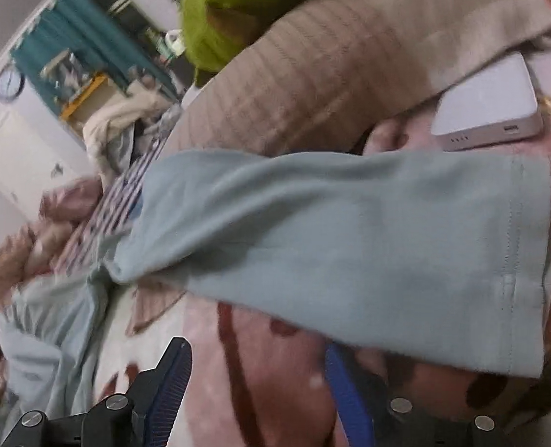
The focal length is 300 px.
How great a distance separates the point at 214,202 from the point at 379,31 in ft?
0.542

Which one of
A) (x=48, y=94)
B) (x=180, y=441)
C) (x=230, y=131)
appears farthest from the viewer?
(x=48, y=94)

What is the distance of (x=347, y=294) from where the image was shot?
0.119 meters

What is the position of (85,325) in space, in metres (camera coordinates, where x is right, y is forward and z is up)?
(-0.211, 0.271, -0.107)

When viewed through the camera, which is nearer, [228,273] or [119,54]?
[228,273]

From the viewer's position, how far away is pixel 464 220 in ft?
0.345

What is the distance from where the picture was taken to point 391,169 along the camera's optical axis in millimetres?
141

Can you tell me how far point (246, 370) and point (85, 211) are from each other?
126.3 cm

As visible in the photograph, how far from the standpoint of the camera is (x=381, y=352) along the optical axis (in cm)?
10.7

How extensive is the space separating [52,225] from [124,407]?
4.480 feet

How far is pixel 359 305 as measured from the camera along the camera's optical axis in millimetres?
114

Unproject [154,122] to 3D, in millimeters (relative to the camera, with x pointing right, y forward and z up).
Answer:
(-809, 1876, 716)

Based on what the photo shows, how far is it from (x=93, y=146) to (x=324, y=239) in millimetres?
2006

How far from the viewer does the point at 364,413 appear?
0.067 metres

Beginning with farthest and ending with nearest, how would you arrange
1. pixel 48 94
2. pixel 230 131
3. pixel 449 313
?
pixel 48 94, pixel 230 131, pixel 449 313

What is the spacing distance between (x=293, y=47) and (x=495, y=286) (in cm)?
19.0

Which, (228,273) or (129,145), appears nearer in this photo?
(228,273)

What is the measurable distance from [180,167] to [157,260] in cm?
7.5

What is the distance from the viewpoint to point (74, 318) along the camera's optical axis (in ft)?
1.055

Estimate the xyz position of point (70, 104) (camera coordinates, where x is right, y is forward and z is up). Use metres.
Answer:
(-1.969, 2.309, 1.276)

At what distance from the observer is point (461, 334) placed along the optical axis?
0.086m

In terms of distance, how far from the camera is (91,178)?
1169mm

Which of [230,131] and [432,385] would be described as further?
[230,131]
